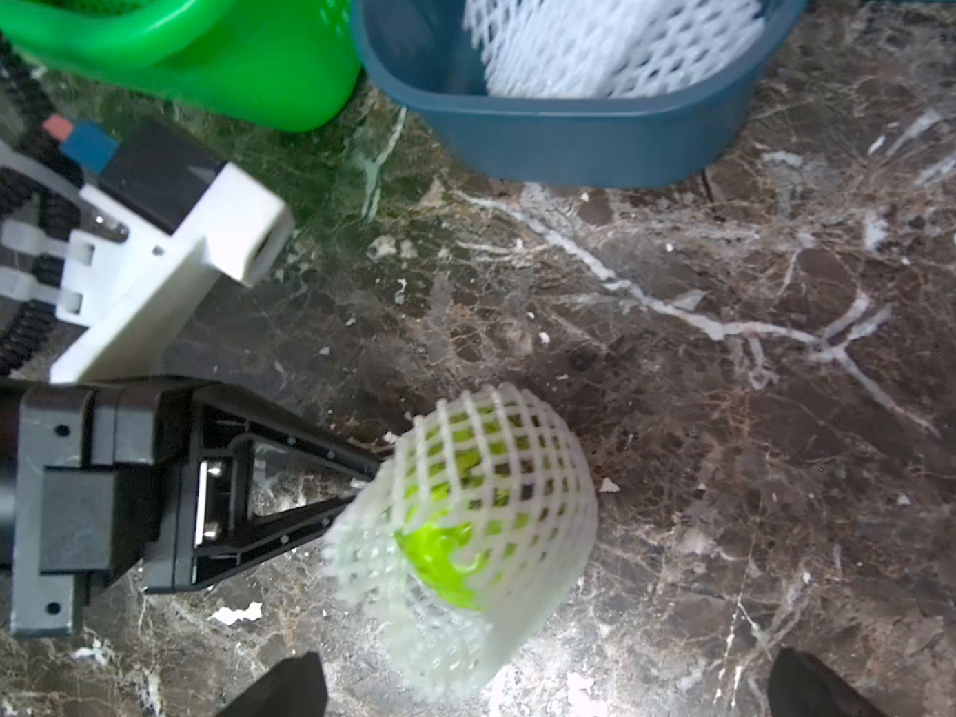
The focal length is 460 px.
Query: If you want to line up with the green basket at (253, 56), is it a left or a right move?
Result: left
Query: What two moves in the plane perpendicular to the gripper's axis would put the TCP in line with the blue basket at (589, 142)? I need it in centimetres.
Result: 1.7 centimetres right, then 9.6 centimetres up
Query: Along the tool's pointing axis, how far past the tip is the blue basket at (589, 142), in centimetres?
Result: 13.1 centimetres
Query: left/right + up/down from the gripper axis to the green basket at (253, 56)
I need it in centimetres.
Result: 12.4 centimetres left, then 12.8 centimetres up
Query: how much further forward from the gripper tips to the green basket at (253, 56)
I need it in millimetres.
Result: 177 millimetres
